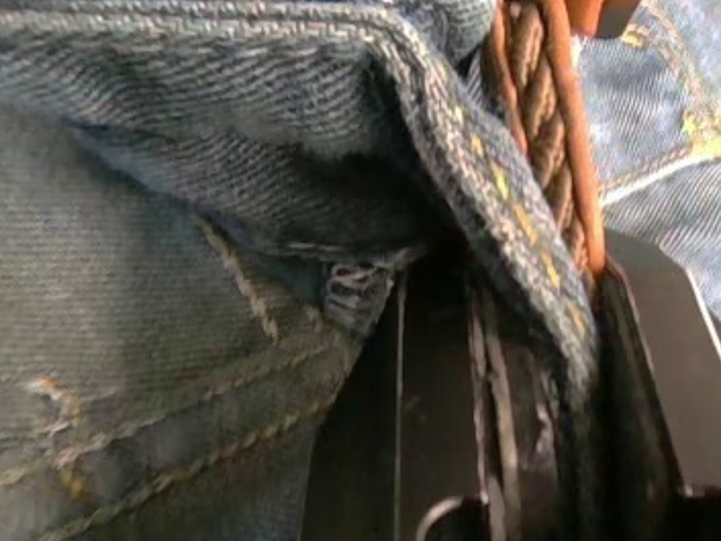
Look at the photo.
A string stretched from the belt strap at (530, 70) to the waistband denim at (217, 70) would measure 2.9 cm.
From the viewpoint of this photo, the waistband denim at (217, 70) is 6.8 cm away.
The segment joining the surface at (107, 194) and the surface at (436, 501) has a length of 6.4 cm.
